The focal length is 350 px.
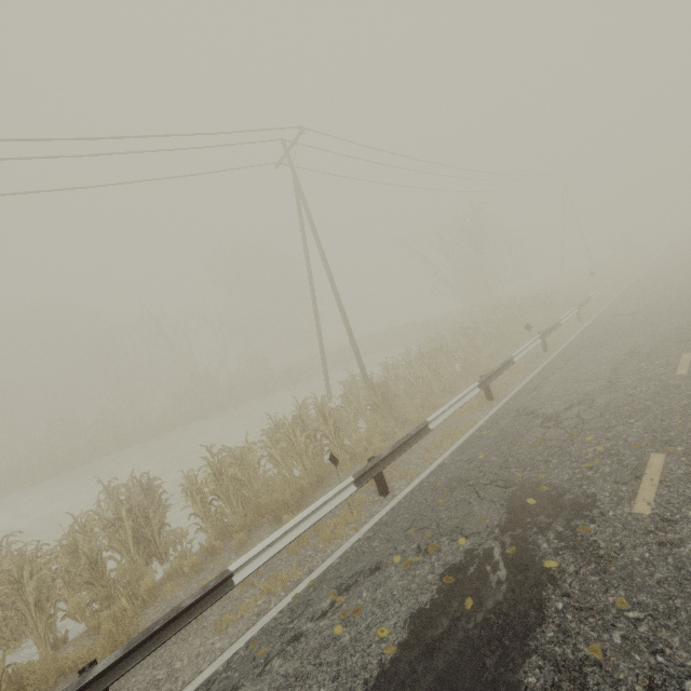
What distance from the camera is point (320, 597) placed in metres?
4.86

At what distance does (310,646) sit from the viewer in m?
4.13

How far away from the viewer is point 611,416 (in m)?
6.85

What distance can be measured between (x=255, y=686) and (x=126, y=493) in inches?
351

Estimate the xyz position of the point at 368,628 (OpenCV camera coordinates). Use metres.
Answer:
(0.27, 3.34, 4.07)

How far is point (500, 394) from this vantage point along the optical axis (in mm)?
10742

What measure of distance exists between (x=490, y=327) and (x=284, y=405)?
45.1 ft

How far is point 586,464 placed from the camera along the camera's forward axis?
5.61 m

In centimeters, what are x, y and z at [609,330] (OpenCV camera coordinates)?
(984, -54, 1288)

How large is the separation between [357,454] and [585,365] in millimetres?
7169

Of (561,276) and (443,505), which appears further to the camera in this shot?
(561,276)

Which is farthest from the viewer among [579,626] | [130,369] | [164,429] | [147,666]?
[130,369]

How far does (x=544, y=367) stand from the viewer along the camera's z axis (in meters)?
11.4

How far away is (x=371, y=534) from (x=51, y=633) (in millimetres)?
6759

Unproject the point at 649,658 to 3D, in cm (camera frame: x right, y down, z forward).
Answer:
(254, 262, 289)

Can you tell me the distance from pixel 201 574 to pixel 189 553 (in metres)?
1.32

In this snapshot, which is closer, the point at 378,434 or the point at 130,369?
the point at 378,434

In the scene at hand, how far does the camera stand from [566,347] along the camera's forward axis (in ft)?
42.3

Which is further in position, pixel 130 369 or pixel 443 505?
pixel 130 369

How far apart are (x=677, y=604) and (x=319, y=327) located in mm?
15694

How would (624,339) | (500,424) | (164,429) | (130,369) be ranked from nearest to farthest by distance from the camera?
(500,424) → (624,339) → (164,429) → (130,369)

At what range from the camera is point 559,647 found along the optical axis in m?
3.19

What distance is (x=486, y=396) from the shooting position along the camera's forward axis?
10.4m
